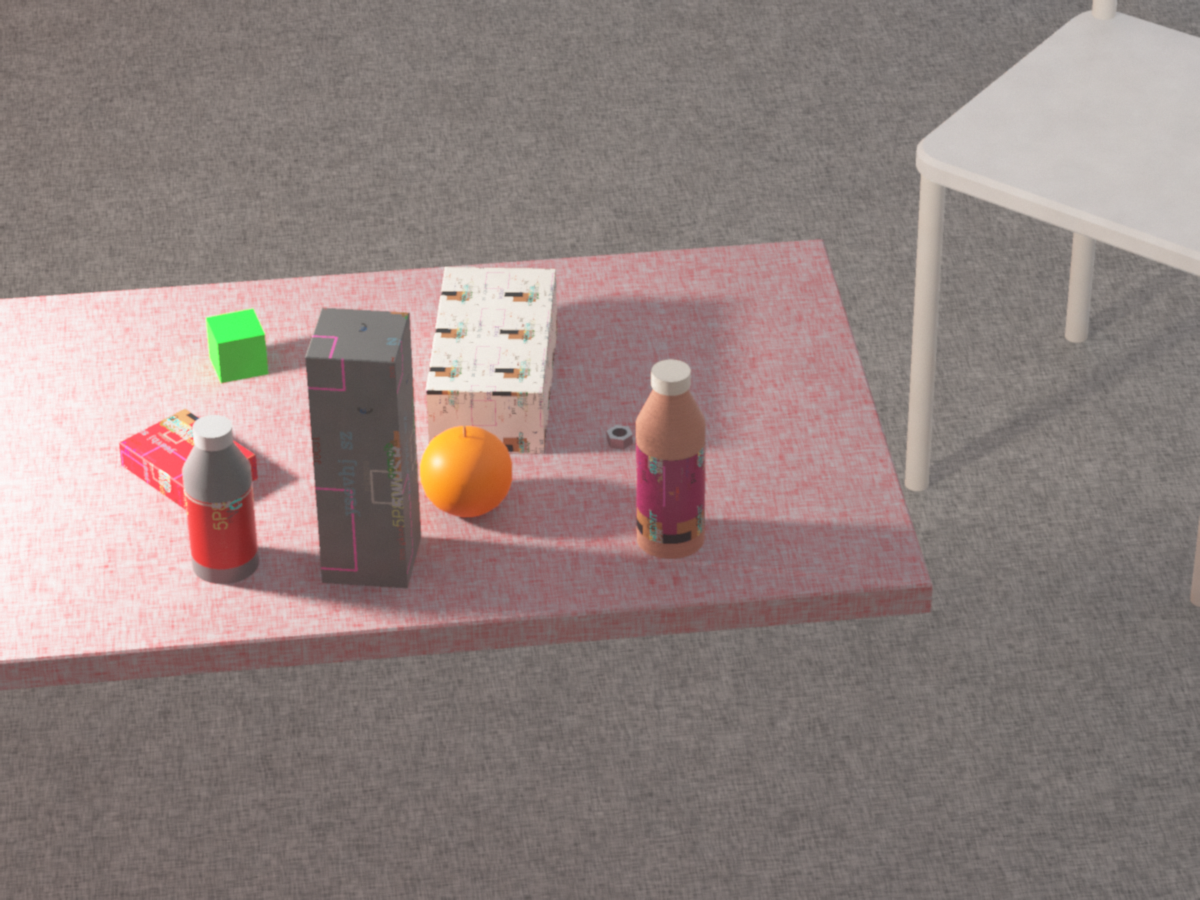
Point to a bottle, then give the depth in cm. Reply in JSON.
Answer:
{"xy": [670, 466], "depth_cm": 267.9}

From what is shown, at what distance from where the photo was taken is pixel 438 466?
2741 mm

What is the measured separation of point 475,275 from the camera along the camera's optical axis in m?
2.951

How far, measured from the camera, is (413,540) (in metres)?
2.719

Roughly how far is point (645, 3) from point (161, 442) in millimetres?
2348

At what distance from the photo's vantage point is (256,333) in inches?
115.01

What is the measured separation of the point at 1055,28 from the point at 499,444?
2.406 m

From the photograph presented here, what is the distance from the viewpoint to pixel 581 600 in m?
2.692

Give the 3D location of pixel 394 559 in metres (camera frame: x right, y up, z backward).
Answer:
(-0.160, -0.086, -2.689)

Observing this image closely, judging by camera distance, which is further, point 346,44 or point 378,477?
point 346,44

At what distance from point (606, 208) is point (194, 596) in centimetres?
196.6

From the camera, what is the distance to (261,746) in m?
3.719

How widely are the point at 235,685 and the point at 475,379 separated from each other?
1.069m

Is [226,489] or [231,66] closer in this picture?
[226,489]

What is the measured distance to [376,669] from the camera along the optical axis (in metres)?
3.822

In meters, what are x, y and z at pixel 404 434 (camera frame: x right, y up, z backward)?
(-0.150, 0.012, -2.642)

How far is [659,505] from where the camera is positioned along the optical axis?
2.703m

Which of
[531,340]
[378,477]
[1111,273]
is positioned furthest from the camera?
[1111,273]
